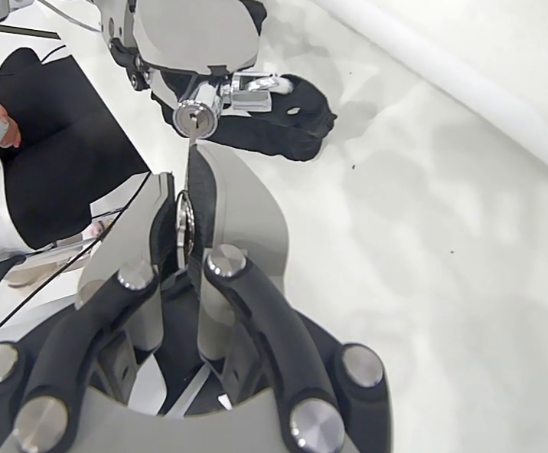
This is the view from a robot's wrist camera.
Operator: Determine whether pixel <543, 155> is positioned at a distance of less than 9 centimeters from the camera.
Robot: no
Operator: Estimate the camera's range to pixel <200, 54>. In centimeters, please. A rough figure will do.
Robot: The depth of pixel <200, 54> is 15 centimeters.
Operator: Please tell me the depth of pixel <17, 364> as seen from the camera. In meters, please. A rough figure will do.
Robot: Looking through the camera, pixel <17, 364> is about 0.06 meters away.
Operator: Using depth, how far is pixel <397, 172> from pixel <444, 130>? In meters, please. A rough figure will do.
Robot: Straight-line distance, pixel <397, 172> to pixel <444, 130>: 0.04 meters.
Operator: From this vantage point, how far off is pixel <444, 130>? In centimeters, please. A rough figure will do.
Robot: Pixel <444, 130> lies at roughly 25 centimeters from the camera.
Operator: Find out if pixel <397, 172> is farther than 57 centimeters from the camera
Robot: no
